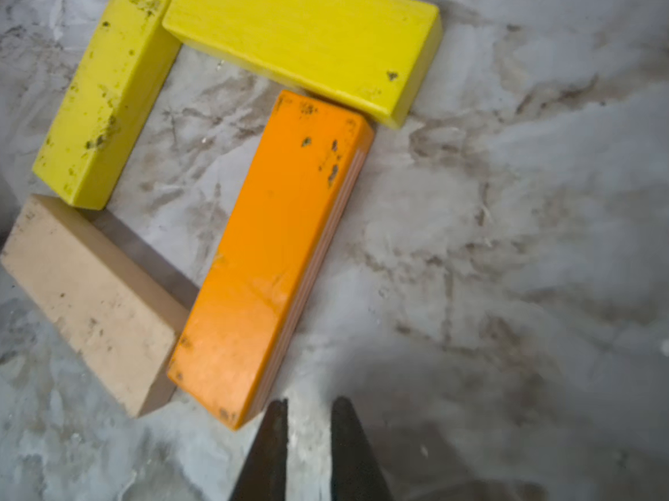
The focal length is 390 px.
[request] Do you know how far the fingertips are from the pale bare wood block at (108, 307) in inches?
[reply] 3.0 inches
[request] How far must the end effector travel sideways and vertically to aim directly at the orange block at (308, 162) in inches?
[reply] 0.1 inches to the left and 1.9 inches up
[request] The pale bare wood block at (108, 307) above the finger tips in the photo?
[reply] yes
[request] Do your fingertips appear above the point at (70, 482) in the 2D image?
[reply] yes
